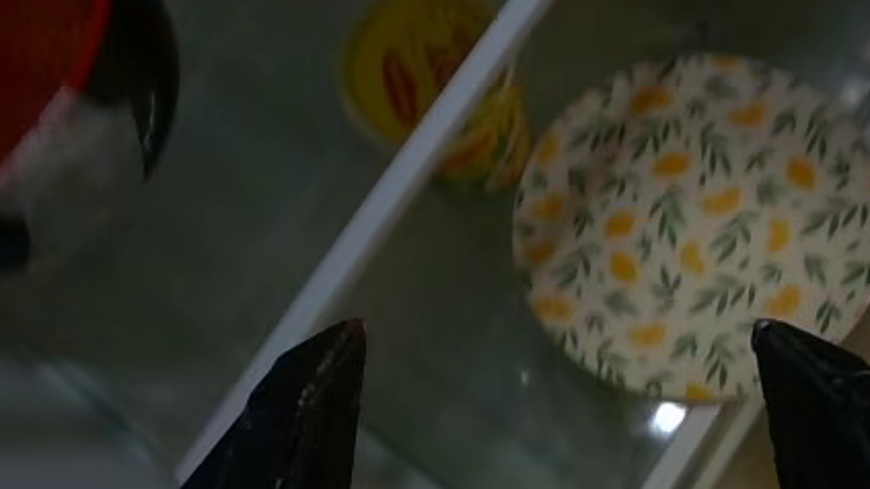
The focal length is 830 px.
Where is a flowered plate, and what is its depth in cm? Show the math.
Pixel: (704, 231)
Endpoints: (537, 319), (858, 130)
Size in the image = √((858 - 537)² + (319 - 130)²) = 373 px
True size ≈ 12.4 cm
Distance from the camera = focal length × true size / size in the image = 830 × 12.4 / 373 = 27.6 cm
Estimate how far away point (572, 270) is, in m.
0.287
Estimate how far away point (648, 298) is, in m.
0.279
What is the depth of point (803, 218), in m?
0.274
